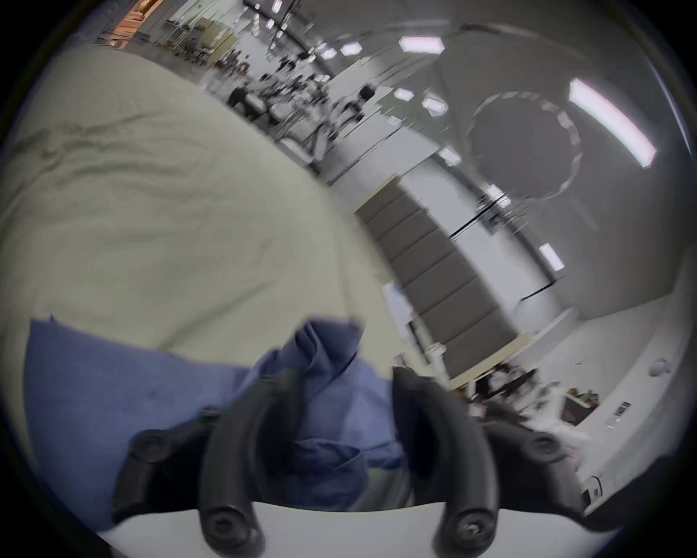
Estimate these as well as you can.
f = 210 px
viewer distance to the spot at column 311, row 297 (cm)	32
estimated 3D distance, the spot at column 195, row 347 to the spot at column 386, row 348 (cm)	39
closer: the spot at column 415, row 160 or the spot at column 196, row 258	spot at column 196, row 258
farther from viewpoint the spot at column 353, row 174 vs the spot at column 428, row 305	spot at column 353, row 174
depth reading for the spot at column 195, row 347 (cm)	13
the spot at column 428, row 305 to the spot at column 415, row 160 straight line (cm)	241
